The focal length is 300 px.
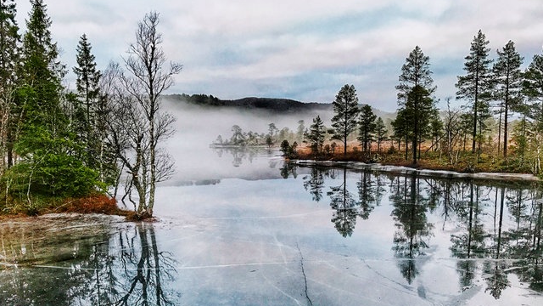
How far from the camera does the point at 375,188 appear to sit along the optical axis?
1072 inches

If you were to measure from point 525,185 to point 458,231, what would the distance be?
1849 centimetres

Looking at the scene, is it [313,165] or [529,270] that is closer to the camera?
[529,270]

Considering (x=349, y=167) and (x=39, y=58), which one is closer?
(x=39, y=58)

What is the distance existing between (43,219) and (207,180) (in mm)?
19507

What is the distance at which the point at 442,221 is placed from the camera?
52.9ft

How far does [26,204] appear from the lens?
17948 mm

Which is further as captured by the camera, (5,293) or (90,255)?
(90,255)

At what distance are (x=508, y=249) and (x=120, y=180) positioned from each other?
38.1 m

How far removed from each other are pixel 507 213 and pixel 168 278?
18.8 metres

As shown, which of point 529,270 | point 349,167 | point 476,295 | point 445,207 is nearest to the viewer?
point 476,295

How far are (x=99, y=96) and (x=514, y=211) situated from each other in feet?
112

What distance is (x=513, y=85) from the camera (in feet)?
129

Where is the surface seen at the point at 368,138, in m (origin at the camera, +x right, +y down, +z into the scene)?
(19.00, -2.73, 57.56)

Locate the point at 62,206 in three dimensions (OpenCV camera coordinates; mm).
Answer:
(-12988, 3295, 18469)

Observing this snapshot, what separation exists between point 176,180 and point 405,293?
31.4 meters

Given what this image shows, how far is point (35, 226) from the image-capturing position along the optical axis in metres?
14.8

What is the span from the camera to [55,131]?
64.4ft

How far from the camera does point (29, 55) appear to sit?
22849mm

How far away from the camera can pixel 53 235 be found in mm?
13489

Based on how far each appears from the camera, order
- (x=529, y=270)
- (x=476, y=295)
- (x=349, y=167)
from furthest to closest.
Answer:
(x=349, y=167), (x=529, y=270), (x=476, y=295)

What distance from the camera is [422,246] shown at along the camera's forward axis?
40.0 ft

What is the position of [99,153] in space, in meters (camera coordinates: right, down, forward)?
(-16.03, 0.04, 27.71)
